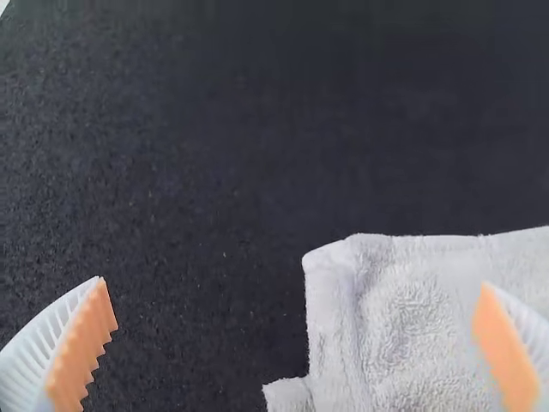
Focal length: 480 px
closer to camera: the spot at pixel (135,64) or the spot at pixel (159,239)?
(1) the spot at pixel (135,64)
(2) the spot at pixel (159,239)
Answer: (2)
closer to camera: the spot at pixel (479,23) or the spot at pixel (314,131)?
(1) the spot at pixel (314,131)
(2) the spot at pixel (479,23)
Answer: (1)
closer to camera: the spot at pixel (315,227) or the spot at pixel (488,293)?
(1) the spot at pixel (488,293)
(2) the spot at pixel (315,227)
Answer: (1)
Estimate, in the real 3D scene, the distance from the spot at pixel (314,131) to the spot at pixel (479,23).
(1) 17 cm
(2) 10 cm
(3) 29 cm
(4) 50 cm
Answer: (1)
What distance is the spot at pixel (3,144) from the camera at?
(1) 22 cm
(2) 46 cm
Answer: (1)
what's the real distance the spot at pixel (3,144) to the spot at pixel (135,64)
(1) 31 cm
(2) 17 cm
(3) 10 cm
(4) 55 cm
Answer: (3)
